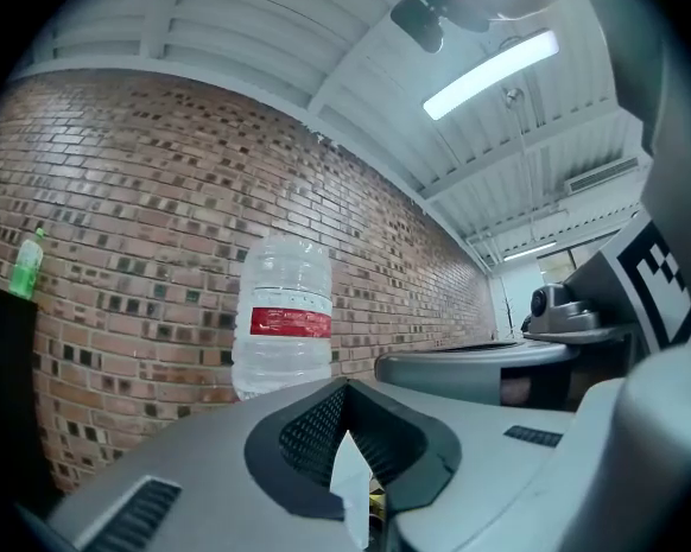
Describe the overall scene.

A wide-angle view from a gripper shows an indoor room with a patterned wall and a white ceiling fitted with bright lights. A large clear plastic container with a red label stands beyond the dark gripper fingers, and a green object sits on a dark surface at the left. Grey equipment and a black-and-white marker are on the right.

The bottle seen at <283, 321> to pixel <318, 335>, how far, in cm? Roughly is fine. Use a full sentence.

In the real scene, the bottle seen at <283, 321> and pixel <318, 335> are separated by 8 cm, point to point.

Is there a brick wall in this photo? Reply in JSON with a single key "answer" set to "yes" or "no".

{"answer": "yes"}

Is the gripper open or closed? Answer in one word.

Open

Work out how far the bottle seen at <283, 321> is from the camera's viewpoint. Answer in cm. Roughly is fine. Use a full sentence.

The bottle seen at <283, 321> appears at a camera distance of 33 cm.

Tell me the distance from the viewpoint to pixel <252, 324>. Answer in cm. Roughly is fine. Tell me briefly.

The scene depth at pixel <252, 324> is 33 cm.

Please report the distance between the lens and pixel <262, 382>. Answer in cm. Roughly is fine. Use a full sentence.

From where the picture was taken, pixel <262, 382> is about 28 cm away.

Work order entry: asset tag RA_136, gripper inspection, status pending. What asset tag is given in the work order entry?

RA_136

